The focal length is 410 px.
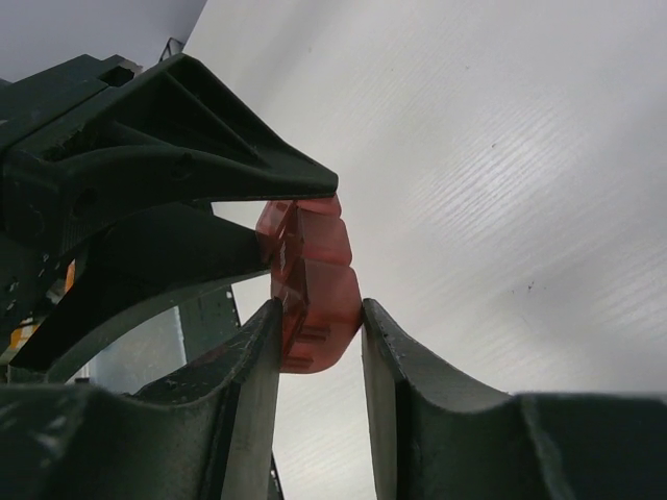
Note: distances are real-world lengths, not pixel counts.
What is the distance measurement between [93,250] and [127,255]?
1.2 cm

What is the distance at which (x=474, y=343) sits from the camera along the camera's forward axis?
0.24 m

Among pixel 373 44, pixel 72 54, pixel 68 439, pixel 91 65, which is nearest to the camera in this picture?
pixel 68 439

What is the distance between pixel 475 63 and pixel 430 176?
0.08 metres

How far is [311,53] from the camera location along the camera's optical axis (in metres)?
0.40

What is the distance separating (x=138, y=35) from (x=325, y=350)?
29.65 inches

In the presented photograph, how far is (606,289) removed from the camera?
196 mm

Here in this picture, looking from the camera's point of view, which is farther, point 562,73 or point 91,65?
point 562,73

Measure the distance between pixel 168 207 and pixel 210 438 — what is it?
0.15 meters

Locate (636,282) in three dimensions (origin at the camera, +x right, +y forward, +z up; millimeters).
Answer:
(141, 187, -14)

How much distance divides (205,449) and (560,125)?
23.7cm

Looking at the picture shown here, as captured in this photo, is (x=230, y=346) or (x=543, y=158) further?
(x=543, y=158)

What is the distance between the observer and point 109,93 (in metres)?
0.11

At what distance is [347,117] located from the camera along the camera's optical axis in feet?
1.14

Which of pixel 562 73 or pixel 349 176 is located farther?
pixel 349 176

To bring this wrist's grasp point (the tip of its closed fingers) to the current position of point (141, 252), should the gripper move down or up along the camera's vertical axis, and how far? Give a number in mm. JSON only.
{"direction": "up", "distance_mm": 20}

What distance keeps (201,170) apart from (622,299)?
0.19 m

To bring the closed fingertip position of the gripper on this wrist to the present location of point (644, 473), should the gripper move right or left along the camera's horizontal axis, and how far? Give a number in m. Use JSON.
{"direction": "right", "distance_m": 0.027}

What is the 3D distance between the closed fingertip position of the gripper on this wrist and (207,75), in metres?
0.10

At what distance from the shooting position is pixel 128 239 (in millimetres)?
165

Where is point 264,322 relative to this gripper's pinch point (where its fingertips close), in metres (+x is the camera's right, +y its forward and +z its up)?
(-0.016, -0.033, 0.001)

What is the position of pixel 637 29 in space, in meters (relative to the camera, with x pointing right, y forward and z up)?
(0.150, 0.199, 0.110)

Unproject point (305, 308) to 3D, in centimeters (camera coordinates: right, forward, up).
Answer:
(-0.8, 11.4, -1.5)

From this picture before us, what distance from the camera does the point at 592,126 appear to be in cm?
20.8

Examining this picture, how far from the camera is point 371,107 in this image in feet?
1.07

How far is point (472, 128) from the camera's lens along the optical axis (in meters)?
0.26

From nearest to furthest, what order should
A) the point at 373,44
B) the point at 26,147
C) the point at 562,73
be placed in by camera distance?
1. the point at 26,147
2. the point at 562,73
3. the point at 373,44
